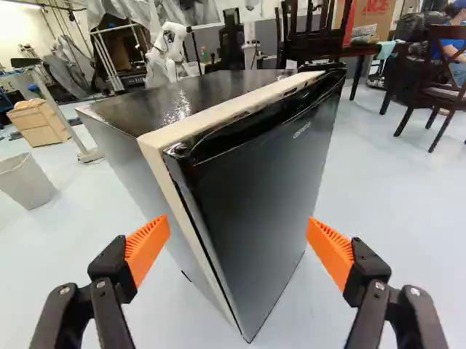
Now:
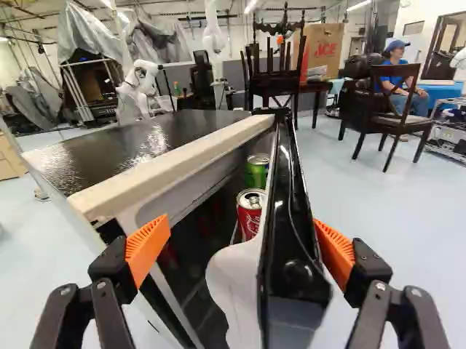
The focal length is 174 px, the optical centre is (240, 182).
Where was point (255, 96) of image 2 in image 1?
[288, 61]
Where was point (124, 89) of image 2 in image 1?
[153, 55]
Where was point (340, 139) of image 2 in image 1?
[382, 113]
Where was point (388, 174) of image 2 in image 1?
[434, 155]
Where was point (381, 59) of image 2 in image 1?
[442, 19]
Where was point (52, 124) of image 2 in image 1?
[86, 94]
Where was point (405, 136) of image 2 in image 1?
[460, 113]
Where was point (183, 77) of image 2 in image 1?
[212, 41]
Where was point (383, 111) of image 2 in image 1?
[439, 81]
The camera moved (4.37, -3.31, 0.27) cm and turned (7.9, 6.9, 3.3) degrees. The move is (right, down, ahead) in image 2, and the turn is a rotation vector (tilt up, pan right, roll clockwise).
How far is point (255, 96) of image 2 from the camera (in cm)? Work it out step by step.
Same point in image 1: (288, 61)
Lens distortion: small
Corrected for the turn = (288, 61) rotated by (-7.9, -6.9, -3.3) degrees = (258, 94)
Shift in x = 258 - 255 = 3 px, too small to triangulate
Depth by eye ≈ 264.7 cm
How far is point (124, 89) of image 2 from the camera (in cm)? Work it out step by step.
Same point in image 1: (153, 55)
Lens distortion: small
Corrected for the turn = (153, 55) rotated by (-7.9, -6.9, -3.3) degrees = (127, 87)
Shift in x = 127 - 124 = 3 px, too small to triangulate
Depth by eye ≈ 196.8 cm
